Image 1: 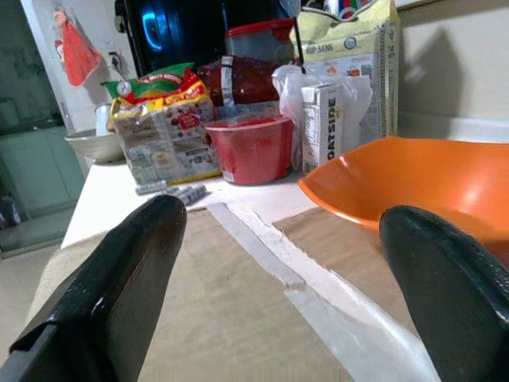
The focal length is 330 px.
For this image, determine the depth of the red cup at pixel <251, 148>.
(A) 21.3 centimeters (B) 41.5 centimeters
(B)

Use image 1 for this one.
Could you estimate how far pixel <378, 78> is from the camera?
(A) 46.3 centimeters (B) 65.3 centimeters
(A)

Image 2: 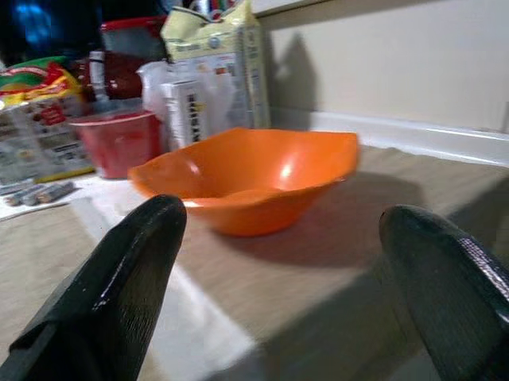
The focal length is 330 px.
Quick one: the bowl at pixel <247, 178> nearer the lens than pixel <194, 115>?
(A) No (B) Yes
(B)

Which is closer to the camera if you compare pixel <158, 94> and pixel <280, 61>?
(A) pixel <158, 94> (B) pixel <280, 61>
(A)

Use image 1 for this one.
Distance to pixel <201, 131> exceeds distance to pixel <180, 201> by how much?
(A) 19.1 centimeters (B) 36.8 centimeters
(B)

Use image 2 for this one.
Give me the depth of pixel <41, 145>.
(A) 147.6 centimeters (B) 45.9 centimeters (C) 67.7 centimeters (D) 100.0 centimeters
(B)

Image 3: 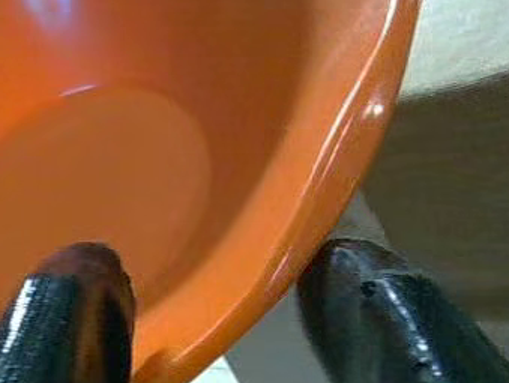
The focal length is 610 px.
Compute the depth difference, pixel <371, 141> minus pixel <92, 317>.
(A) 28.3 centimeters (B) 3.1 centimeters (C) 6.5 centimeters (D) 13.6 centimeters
(B)

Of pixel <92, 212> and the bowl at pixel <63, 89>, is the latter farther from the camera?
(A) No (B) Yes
(B)

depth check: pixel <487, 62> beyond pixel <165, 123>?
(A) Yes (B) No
(A)

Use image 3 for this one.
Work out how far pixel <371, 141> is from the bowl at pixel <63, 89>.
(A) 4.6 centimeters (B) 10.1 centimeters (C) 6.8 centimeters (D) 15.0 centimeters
(D)

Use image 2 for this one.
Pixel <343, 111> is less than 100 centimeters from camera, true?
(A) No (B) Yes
(B)

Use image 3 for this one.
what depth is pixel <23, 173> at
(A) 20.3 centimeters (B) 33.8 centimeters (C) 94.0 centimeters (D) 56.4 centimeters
(A)

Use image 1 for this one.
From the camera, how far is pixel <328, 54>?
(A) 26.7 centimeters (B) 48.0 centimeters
(B)

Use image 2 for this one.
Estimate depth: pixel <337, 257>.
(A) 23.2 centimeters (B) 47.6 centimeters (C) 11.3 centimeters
(A)

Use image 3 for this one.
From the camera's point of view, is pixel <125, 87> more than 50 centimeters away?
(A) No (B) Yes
(A)

